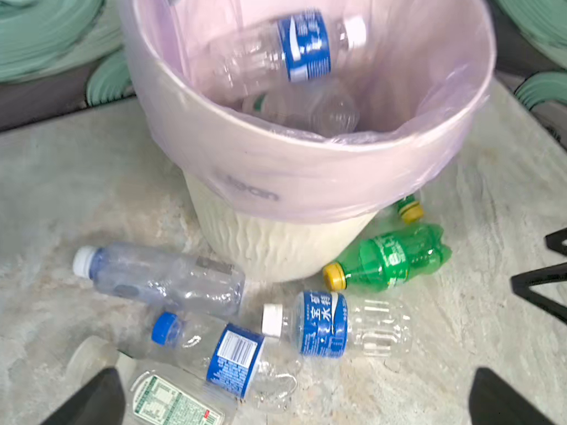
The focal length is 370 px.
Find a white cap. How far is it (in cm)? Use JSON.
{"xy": [81, 263], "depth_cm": 40.1}
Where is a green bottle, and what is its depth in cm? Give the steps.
Pixel: (383, 260)
Edges: (325, 280), (441, 242)
Apparent span = √((441 − 325)² + (280 − 242)²) = 122 px
Real span ≈ 15.2 cm
Depth = focal length × real span ÷ apparent span = 370 × 15.2 ÷ 122 = 46.1 cm
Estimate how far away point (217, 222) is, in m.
0.358
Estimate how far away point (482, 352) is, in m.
0.457
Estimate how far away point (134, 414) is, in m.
0.327
